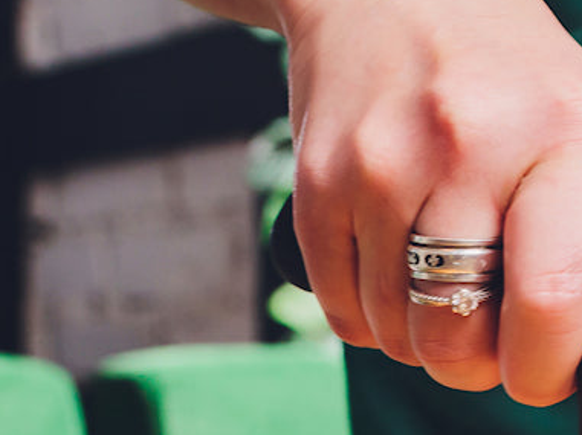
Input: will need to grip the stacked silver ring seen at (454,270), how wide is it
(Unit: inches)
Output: 0.8 inches
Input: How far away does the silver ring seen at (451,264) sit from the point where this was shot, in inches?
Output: 21.0 inches
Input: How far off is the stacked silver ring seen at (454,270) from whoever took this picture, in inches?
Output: 21.0 inches
